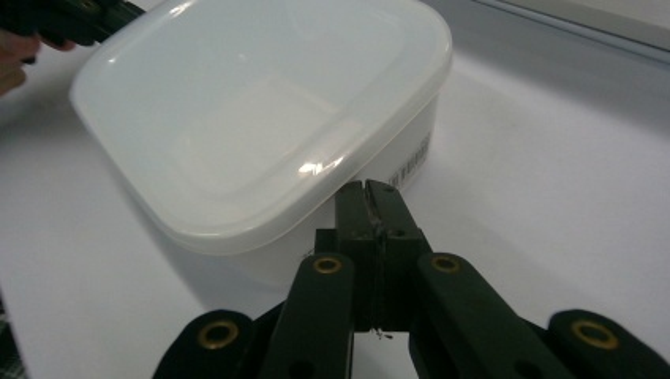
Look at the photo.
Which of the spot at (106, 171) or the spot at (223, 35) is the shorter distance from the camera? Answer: the spot at (223, 35)
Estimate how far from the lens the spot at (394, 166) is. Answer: 0.124 m
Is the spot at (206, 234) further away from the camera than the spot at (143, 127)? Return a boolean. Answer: false
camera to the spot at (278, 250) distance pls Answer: 0.109 m
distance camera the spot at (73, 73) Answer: 0.255 m
